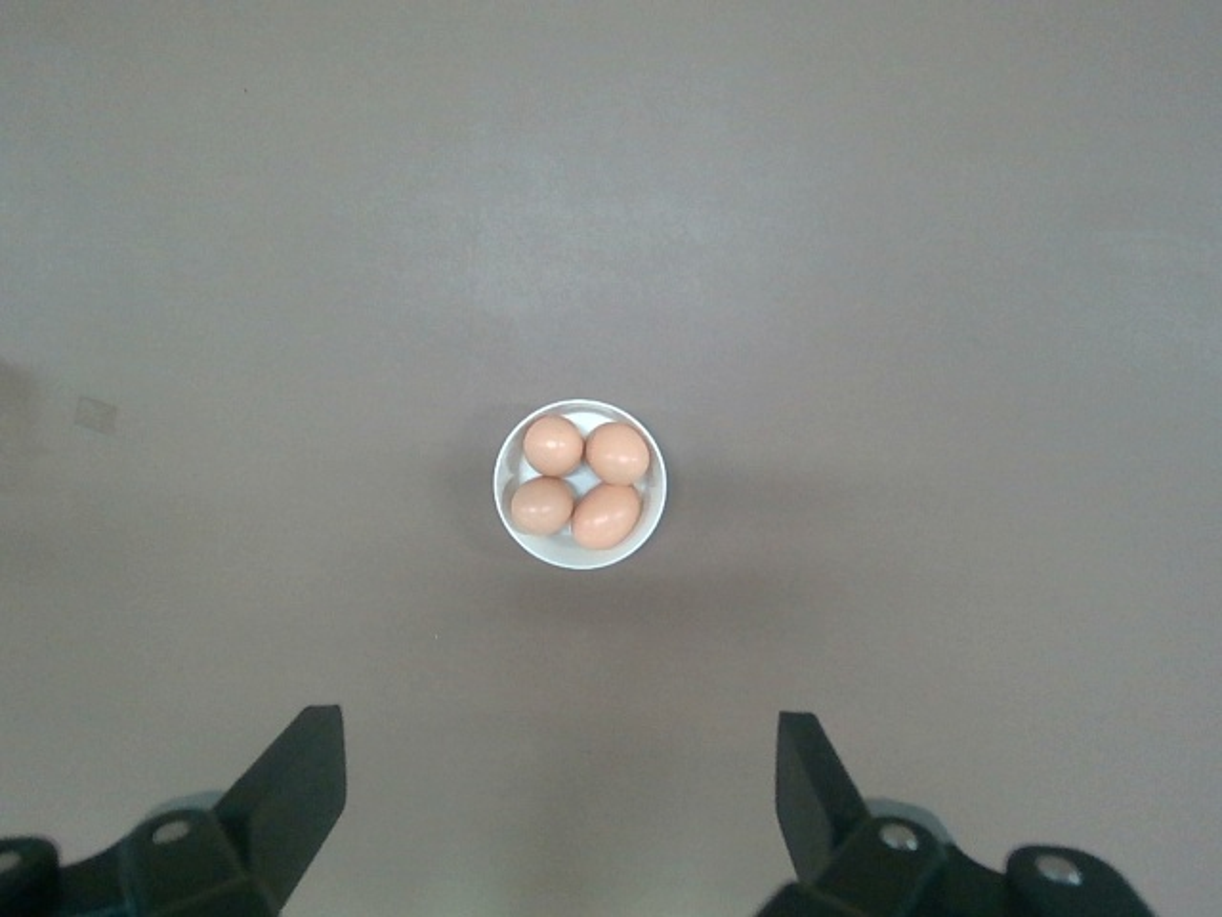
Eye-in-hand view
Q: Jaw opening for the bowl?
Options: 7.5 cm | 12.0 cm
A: 12.0 cm
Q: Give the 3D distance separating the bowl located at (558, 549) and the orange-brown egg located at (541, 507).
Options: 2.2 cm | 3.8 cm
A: 3.8 cm
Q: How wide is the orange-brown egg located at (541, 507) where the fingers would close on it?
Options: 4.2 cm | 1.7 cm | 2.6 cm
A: 4.2 cm
